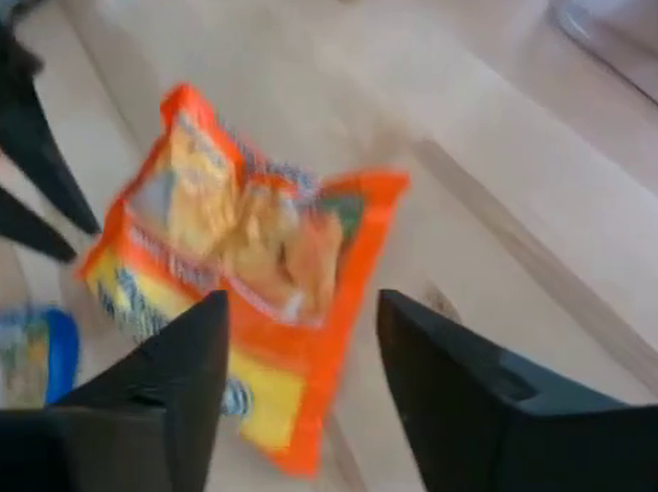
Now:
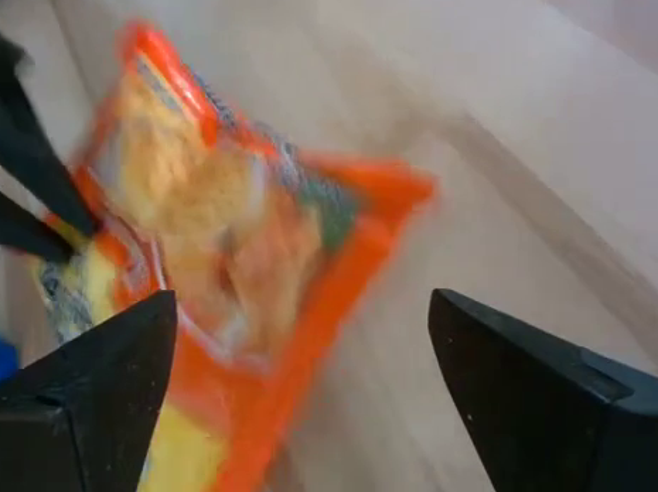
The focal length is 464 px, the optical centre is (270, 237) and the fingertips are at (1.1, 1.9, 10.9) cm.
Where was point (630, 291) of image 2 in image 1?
[543, 261]
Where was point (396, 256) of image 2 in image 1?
[390, 235]
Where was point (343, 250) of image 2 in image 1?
[357, 234]
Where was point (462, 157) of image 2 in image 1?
[423, 165]
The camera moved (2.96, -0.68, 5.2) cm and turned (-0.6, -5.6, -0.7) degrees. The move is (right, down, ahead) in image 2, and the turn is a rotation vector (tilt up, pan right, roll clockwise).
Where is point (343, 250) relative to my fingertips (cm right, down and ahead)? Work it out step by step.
Match in image 1: (357, 234)
Lens distortion: small
Without the rotation = (357, 234) rotated by (0.6, 5.6, 0.7) degrees = (405, 230)
Shift in x = 405 - 343 = 62 px
Pixels from centre = 405 - 270 = 135 px
Depth = (focal length × move right - pixels from centre × move ahead) / shift = (464 × 2.96 - 135 × 5.2) / 62 = (1373.44 - 702) / 62 = 671.44 / 62 = 10.8 cm
Right of the camera = (x - centre x) × depth / focal length = (343 - 270) × 10.8 / 464 = 1.7 cm
Down from the camera = (y - centre y) × depth / focal length = (250 - 237) × 10.8 / 464 = 0.3 cm
From the fingertips = (right, down, depth) - fingertips = (1.7, 0.3, 10.8) - (1.1, 1.9, 10.9) = (0.6, -1.6, -0.1) cm
Would closing now pinch that exact spot? maybe
